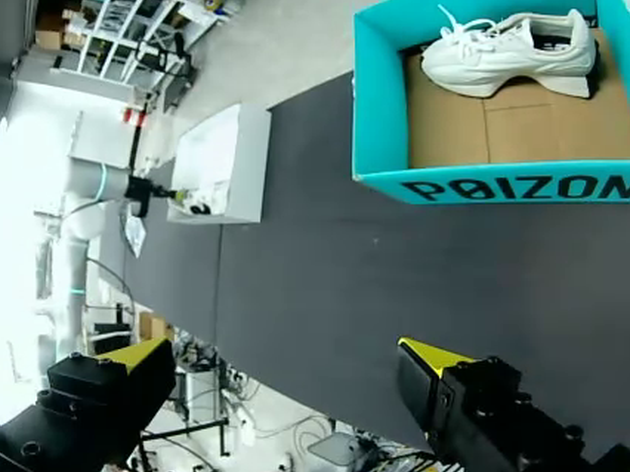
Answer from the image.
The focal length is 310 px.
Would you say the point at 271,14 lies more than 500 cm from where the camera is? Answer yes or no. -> no
